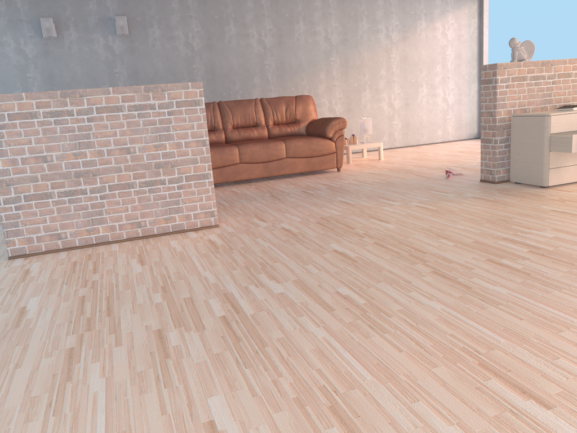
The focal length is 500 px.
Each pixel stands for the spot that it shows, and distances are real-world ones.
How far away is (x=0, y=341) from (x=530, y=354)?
202 centimetres

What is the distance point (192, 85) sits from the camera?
11.5 ft

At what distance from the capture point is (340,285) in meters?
2.36

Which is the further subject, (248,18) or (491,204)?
(248,18)

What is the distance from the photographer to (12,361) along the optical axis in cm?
187

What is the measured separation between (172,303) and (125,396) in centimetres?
76

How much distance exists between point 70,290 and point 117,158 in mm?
1126

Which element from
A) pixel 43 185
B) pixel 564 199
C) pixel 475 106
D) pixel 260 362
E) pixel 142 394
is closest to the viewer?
pixel 142 394

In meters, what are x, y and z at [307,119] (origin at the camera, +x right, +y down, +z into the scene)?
(0.26, -1.28, 6.57)

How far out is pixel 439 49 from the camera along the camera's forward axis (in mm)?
8240

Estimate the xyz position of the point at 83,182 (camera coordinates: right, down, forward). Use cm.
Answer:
(-138, -23, 337)

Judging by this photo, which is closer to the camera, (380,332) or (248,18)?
(380,332)

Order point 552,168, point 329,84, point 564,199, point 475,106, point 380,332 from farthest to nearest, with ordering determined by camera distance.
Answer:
point 475,106 > point 329,84 > point 552,168 > point 564,199 > point 380,332

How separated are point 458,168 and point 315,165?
1.63 m

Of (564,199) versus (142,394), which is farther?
(564,199)

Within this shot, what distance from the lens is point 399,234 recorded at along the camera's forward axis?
10.4ft

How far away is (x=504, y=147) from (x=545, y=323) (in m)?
3.04

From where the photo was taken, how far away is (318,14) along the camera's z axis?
293 inches

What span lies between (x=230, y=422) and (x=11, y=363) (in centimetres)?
98

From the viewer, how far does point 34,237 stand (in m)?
3.34

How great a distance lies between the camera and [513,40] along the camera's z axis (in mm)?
4413

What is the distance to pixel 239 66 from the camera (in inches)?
283

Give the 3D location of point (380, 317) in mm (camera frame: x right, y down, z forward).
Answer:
(364, 402, 1984)
